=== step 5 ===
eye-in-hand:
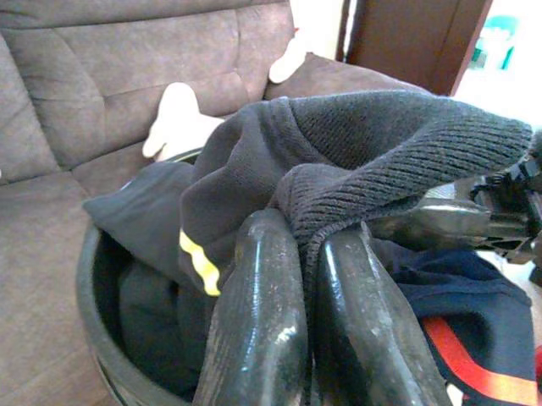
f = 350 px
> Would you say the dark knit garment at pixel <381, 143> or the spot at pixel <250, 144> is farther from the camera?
The spot at pixel <250, 144> is more distant.
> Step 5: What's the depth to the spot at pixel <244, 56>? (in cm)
The depth is 104.6 centimeters.
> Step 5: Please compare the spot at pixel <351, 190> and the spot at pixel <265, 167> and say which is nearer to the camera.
Pretty sure it's the spot at pixel <351, 190>.
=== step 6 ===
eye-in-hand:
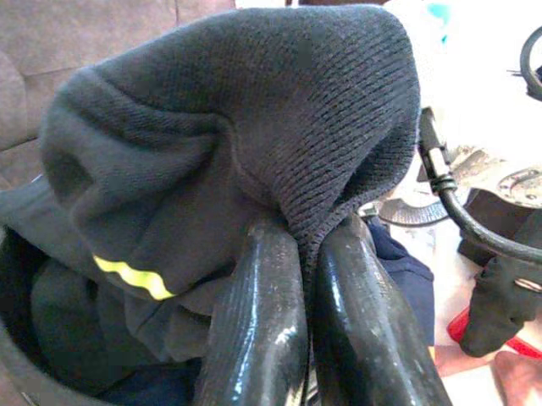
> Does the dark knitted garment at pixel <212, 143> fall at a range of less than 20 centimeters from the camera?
yes
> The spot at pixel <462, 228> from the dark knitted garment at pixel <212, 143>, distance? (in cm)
My estimate is 10.2 centimeters.
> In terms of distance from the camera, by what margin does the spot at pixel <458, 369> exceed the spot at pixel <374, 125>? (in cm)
Estimated 81.1 centimeters.
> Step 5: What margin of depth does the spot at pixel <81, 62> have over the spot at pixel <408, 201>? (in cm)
71.5 centimeters farther.
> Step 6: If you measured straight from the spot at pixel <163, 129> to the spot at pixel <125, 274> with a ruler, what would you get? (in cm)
I'd say 5.8 centimeters.
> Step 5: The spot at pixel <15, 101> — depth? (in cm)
That's 72.0 centimeters.
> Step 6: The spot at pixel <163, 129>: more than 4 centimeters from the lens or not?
yes
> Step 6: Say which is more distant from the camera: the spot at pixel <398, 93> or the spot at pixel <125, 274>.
The farther one is the spot at pixel <125, 274>.
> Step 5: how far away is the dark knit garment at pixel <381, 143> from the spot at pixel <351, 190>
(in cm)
Approximately 3.4 centimeters.
